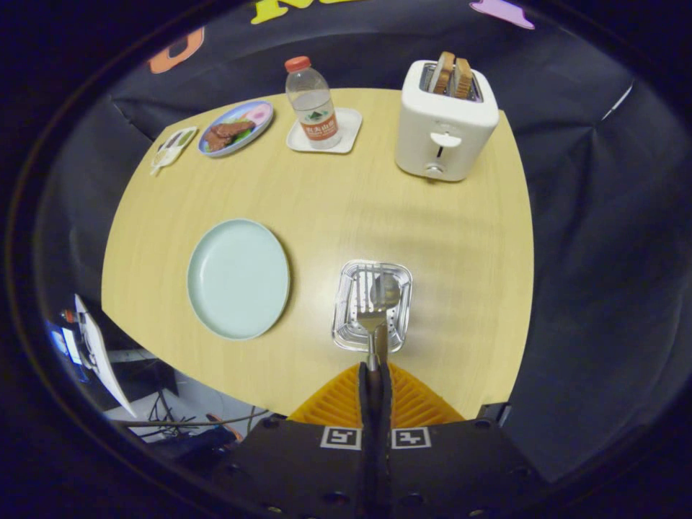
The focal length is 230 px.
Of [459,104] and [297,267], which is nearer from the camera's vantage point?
[459,104]

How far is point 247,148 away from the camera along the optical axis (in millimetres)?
417

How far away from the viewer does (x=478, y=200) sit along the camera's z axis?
0.340 meters

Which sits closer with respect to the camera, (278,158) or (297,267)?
(297,267)

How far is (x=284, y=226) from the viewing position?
37.0 cm

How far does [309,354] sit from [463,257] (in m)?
0.294

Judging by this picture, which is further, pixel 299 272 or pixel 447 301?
pixel 299 272

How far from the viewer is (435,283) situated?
0.325 metres

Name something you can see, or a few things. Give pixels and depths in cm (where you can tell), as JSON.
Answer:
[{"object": "wire cutlery holder", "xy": [347, 317]}, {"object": "pale plate", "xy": [238, 278], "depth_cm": 35.8}]

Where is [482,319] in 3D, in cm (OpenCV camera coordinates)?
(20.9, 10.8, 30.5)

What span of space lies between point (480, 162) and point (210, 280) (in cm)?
55.5

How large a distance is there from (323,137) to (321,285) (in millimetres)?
285

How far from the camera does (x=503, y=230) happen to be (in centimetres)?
32.5

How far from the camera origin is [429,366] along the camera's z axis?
0.303 meters

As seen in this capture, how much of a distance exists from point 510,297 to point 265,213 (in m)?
0.442

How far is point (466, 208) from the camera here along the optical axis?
1.114 ft

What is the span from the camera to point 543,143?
0.433 metres

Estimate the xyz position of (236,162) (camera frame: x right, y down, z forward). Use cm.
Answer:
(-24.0, -23.3, 41.3)
